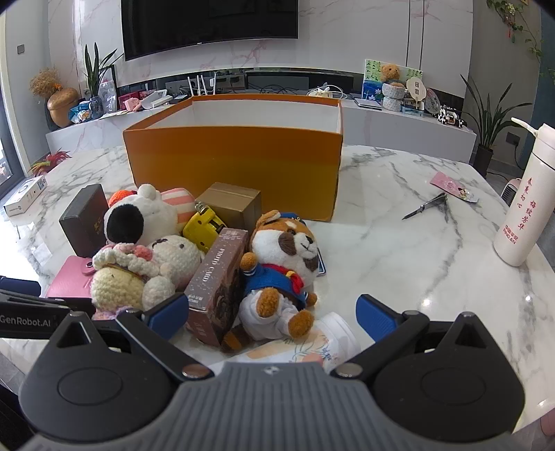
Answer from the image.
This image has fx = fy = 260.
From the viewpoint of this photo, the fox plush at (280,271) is 20.6 cm away.
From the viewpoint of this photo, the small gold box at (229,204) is 25.8 cm away.
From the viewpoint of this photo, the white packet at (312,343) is 17.6 cm away.
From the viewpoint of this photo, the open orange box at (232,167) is 30.4 cm away.
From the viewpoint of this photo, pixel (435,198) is 35.8 cm away.
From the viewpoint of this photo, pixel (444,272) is 25.9 cm away.
